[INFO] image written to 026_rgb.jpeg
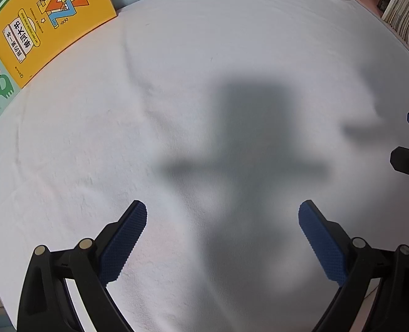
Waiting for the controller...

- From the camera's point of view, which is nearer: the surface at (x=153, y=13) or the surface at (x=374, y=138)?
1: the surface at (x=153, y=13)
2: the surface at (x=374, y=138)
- 2
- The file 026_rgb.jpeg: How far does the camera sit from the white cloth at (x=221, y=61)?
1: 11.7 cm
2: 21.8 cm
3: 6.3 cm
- 2
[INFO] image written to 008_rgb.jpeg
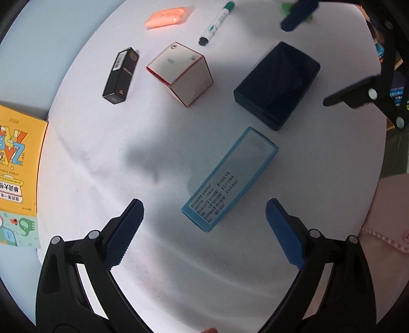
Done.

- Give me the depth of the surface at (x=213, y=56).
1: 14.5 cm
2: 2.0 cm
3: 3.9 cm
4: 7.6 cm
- 1
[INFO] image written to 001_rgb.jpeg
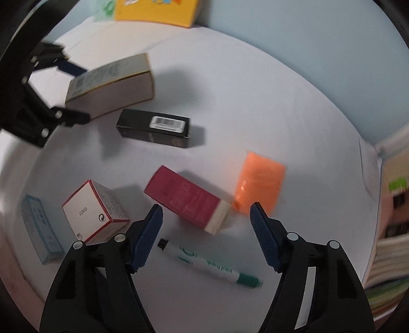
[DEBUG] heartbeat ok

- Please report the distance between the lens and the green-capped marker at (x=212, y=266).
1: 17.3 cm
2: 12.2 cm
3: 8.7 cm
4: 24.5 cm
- 2
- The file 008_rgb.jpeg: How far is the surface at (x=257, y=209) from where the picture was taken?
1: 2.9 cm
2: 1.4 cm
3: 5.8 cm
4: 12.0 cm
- 4
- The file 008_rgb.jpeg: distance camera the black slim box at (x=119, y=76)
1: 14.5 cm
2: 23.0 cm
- 1
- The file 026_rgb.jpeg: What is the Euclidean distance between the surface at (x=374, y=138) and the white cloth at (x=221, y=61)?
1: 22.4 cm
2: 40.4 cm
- 1
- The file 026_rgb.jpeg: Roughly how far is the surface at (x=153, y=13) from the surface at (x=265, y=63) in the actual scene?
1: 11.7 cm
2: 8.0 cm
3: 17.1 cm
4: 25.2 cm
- 4
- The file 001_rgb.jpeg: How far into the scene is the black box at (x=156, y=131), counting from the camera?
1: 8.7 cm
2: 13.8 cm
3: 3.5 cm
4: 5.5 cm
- 2
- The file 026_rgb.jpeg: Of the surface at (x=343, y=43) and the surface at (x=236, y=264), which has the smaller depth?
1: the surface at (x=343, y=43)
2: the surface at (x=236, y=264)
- 2
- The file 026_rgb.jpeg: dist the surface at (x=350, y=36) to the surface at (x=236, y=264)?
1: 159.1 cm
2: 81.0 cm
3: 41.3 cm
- 3
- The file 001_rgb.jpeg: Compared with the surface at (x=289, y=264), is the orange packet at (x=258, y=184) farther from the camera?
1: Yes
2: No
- 1
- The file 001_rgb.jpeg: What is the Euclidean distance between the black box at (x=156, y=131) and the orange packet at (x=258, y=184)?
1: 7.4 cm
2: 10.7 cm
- 2
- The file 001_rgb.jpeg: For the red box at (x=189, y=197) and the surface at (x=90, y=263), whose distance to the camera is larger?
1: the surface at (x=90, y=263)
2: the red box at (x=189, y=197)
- 2
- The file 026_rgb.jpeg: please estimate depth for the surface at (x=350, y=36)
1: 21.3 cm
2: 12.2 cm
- 1
